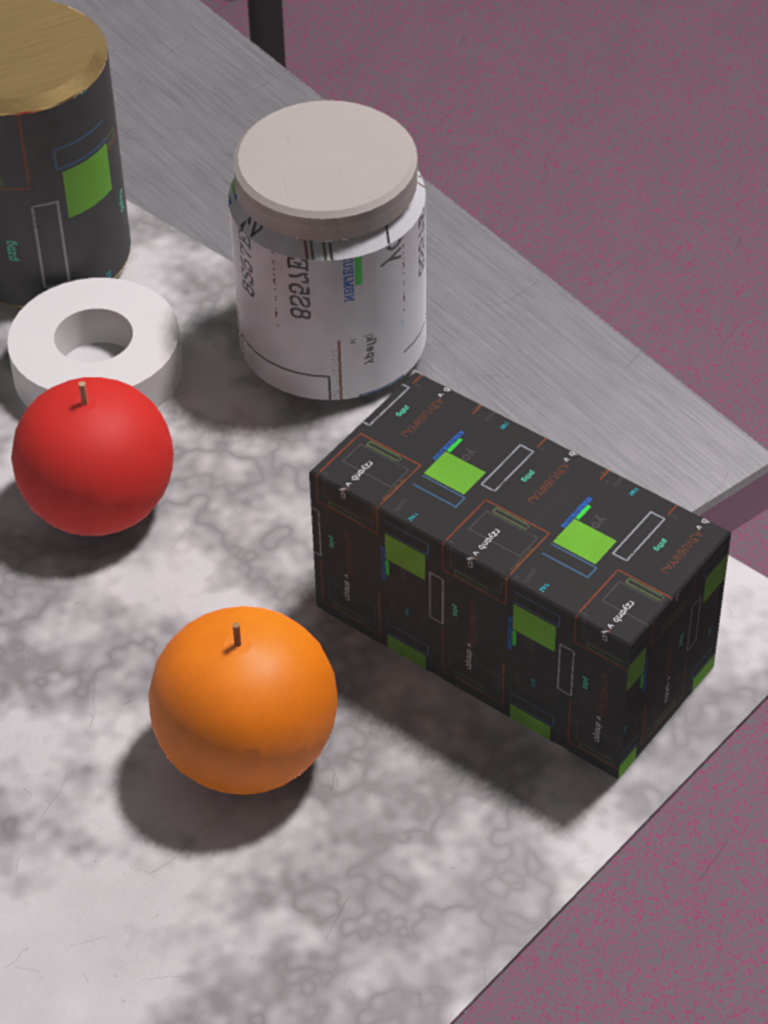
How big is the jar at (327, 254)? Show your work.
True span ≈ 11.8 cm
Edges: (327, 100), (327, 399)
Span in the image = 399 − 100 = 299 px
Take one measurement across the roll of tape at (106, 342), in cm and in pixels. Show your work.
True span ≈ 6.9 cm
Edges: (8, 342), (180, 343)
Span in the image = √((180 − 8)² + (343 − 342)²) = 172 px
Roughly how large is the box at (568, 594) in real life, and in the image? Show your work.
True span ≈ 15.9 cm
Edges: (326, 456), (707, 674)
Span in the image = √((707 − 326)² + (674 − 456)²) = 439 px
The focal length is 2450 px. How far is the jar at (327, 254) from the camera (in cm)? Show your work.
Depth = focal length × true span / span in the image = 2450 × 11.8 / 299 = 96.7 cm
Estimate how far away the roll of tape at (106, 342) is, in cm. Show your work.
Depth = focal length × true span / span in the image = 2450 × 6.9 / 172 = 98.3 cm
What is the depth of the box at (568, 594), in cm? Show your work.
Depth = focal length × true span / span in the image = 2450 × 15.9 / 439 = 88.7 cm
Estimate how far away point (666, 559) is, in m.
0.83
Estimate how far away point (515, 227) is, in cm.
215.7
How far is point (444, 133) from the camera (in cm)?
224.8
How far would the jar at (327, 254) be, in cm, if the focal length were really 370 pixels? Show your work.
Depth = focal length × true span / span in the image = 370 × 11.8 / 299 = 14.6 cm
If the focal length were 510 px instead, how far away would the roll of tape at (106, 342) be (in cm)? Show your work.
Depth = focal length × true span / span in the image = 510 × 6.9 / 172 = 20.5 cm
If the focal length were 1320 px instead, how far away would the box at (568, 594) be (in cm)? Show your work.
Depth = focal length × true span / span in the image = 1320 × 15.9 / 439 = 47.8 cm
